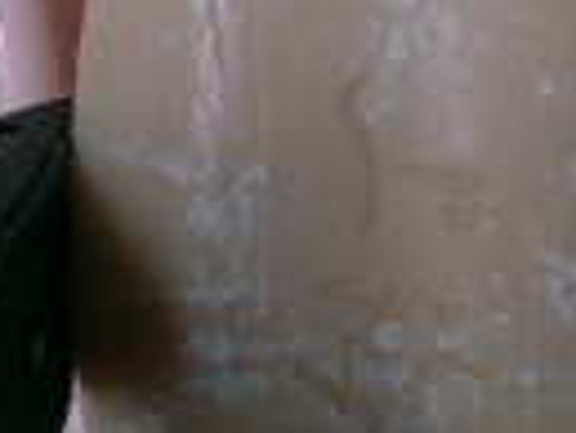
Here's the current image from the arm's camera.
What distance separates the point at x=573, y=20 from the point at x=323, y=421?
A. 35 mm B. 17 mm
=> A. 35 mm
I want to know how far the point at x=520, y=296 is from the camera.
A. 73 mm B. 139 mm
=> A. 73 mm
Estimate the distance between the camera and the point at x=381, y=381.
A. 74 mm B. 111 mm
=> A. 74 mm
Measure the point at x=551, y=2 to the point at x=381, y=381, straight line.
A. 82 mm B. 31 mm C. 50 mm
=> B. 31 mm
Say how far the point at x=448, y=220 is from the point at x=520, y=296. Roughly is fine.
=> 8 mm
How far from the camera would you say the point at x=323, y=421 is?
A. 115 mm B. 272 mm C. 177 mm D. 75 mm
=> D. 75 mm
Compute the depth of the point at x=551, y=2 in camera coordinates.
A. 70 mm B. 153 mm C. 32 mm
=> A. 70 mm
